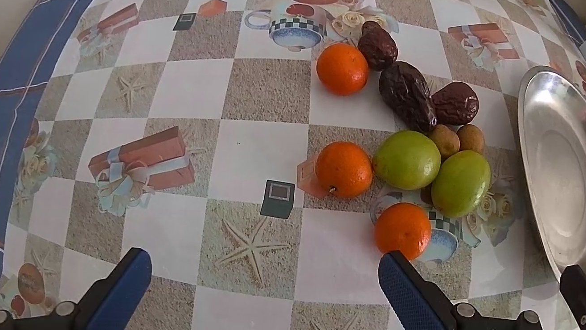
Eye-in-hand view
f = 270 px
Operator: Does the small orange seen at [343, 166] measure narrower than 2in?
Robot: yes
Operator: what move in the camera's directions, left/right, up/down and forward/back, gets the small orange seen at [343, 166] to where the wrinkled dark fruit seen at [403, 85] is?
Robot: 2.0in to the right / 2.2in up / 0.4in forward
Operator: Where the green fruit seen at [407, 160] currently is, that's where the small orange seen at [343, 166] should go; what's the move in the camera's left/right, up/down and forward/back directions?
Robot: 1.6in to the right / 0.1in up / 0.2in back
